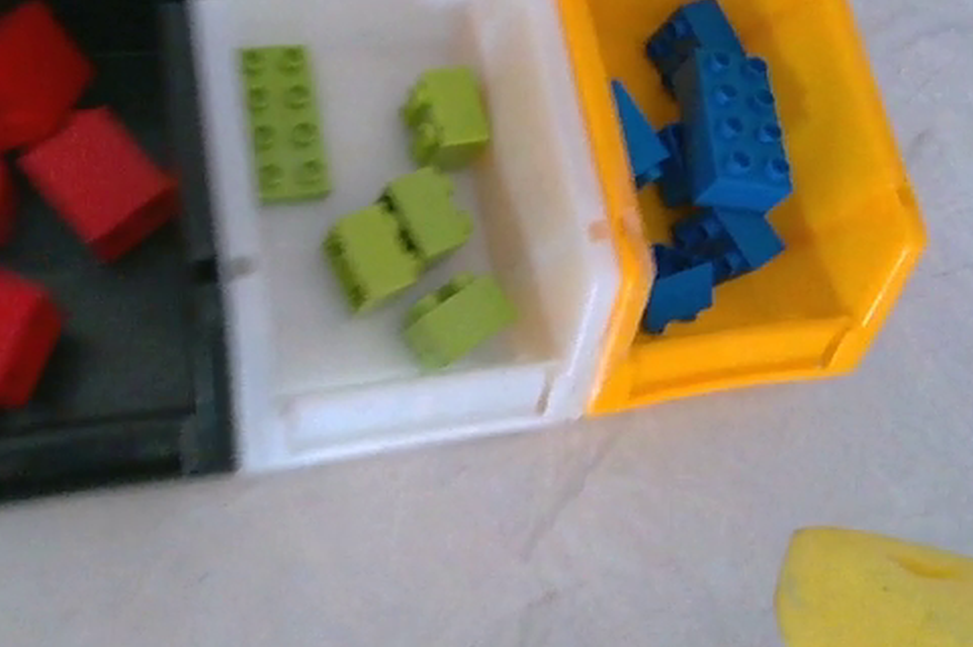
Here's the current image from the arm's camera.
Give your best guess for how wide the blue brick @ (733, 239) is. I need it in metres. 0.038 metres
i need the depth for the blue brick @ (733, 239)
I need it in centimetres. 31.2 centimetres
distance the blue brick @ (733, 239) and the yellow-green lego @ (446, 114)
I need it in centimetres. 12.4 centimetres
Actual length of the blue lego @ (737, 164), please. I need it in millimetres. 67 millimetres
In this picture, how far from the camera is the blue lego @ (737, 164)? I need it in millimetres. 300 millimetres
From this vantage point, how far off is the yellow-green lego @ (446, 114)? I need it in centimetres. 30.1 centimetres
